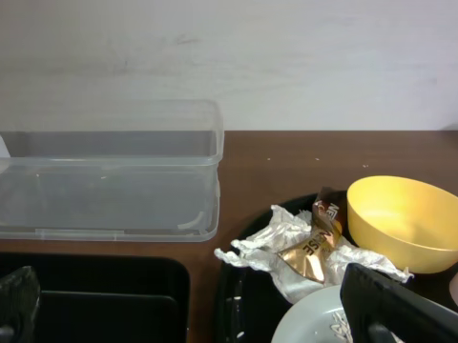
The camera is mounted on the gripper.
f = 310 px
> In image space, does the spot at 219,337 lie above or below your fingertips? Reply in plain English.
The spot at 219,337 appears below the fingertips in the 2D image.
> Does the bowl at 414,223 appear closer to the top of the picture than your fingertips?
Yes.
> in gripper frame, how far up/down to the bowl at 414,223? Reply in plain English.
The up/down move of the end effector in its own frame that lines it up with the bowl at 414,223 is 13.6 centimetres down.
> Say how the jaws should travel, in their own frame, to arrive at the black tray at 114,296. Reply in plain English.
Using the gripper's own axes, the move from the fingertips to the black tray at 114,296 is 7.2 centimetres to the left, 15.7 centimetres down and 13.5 centimetres forward.
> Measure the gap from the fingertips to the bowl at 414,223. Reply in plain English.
The distance separating the bowl at 414,223 from the fingertips is 36.5 centimetres.
